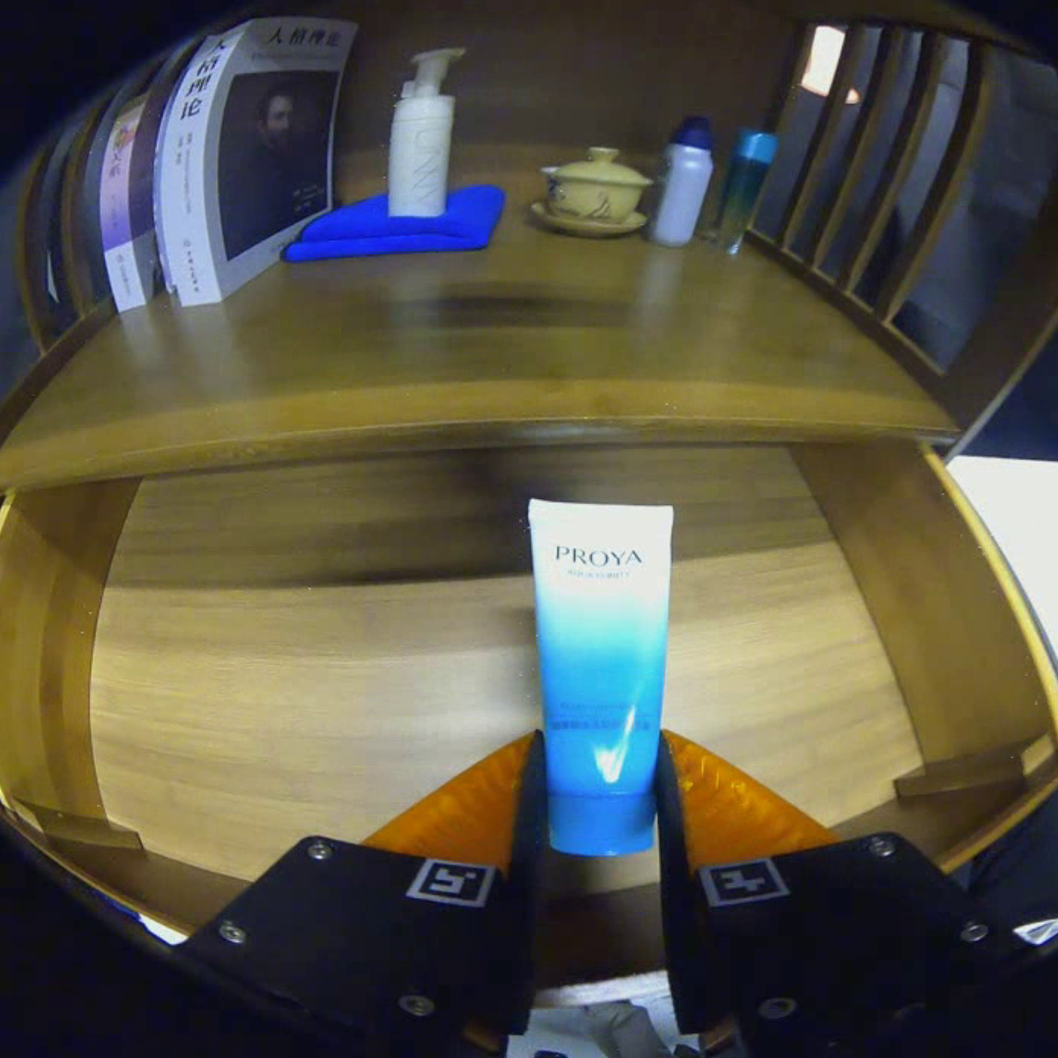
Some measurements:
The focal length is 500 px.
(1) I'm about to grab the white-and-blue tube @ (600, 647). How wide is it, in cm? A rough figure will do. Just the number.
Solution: 3
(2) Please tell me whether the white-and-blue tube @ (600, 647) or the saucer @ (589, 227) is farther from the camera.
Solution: saucer
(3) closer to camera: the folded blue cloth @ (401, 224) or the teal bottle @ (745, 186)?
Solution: folded blue cloth
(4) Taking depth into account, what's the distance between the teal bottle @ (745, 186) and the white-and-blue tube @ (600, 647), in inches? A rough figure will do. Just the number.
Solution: 16
